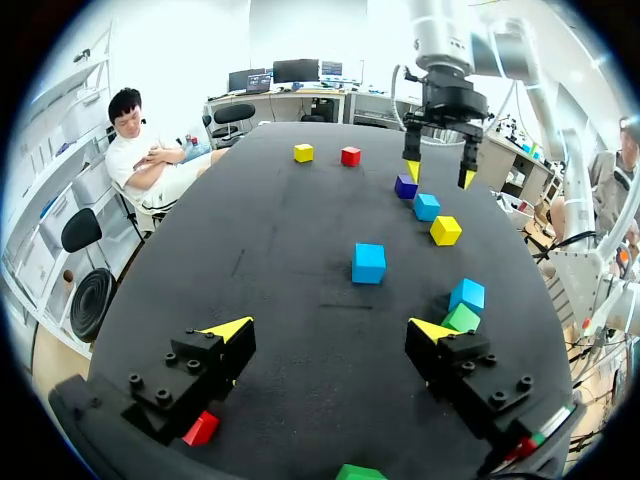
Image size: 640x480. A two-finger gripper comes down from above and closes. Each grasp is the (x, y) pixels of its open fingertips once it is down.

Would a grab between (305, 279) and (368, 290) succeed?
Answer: No

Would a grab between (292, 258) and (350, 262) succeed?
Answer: No

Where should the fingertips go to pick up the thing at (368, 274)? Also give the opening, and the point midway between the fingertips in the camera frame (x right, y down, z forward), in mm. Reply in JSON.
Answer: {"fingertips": [[343, 266], [389, 269]], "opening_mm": 52, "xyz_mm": [40, 26, 227]}

